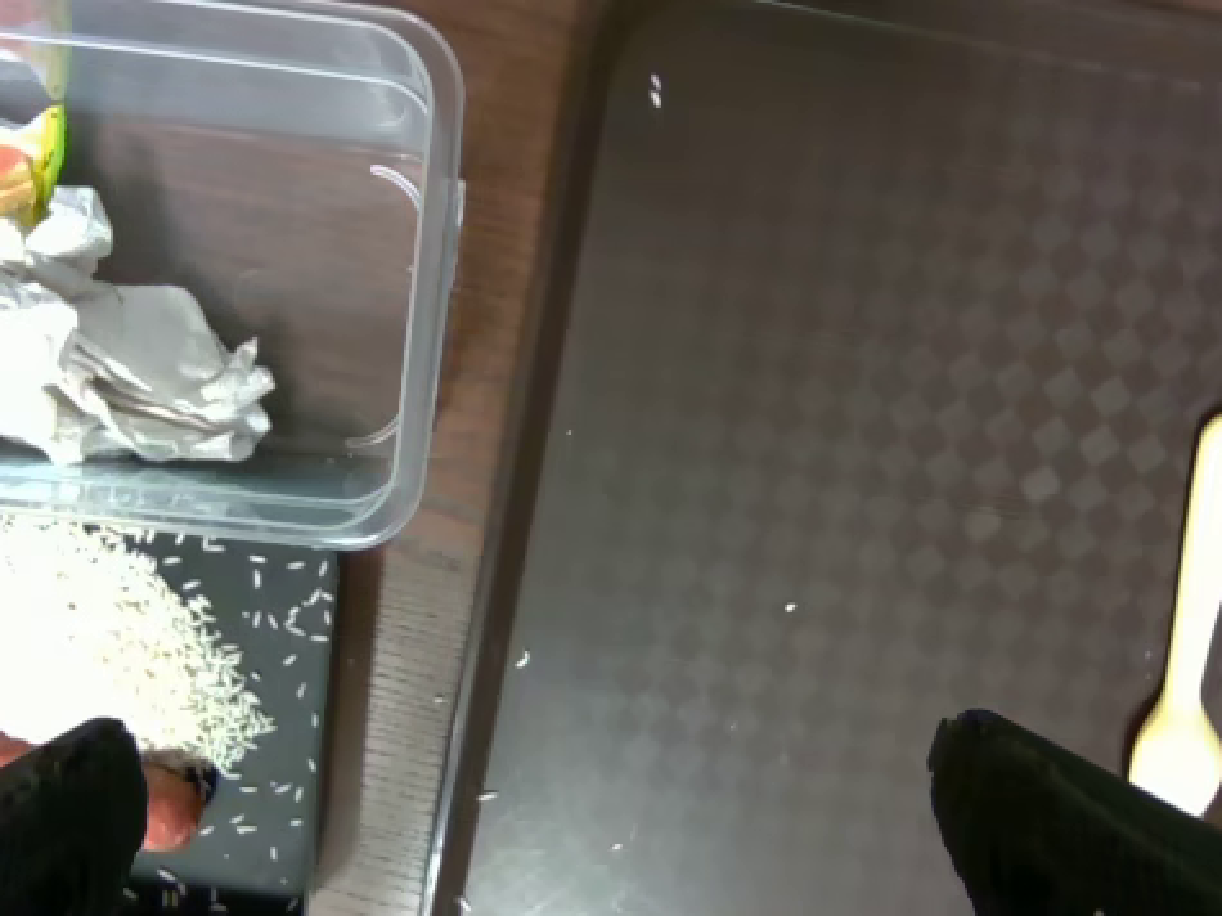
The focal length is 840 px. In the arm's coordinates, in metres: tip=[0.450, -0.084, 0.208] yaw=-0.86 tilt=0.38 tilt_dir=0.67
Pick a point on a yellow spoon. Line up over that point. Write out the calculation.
Yellow spoon: at (1174, 755)
Spot straight below the gripper: (520, 512)
Offset right in the image ≈ 0.243 m
Offset up in the image ≈ -0.089 m
Image right, in the arm's axes = (cos(yaw), sin(yaw)) = (cos(-0.86), sin(-0.86)) = (0.652, -0.758)
Image up, in the arm's axes = (-sin(yaw), cos(yaw)) = (0.758, 0.652)
Move = offset right * image right + offset up * image up = 0.243 * (0.652, -0.758) + (-0.089) * (0.758, 0.652) = (0.091, -0.242) m
Target = tip + move = (0.450, -0.084) + (0.091, -0.242) = (0.541, -0.326) m
Distance to move = sqrt(0.091^2 + (-0.242)^2) = 0.259 m
Lined up to begin with (within 0.02 m)? 0.259 >= 0.02, so no
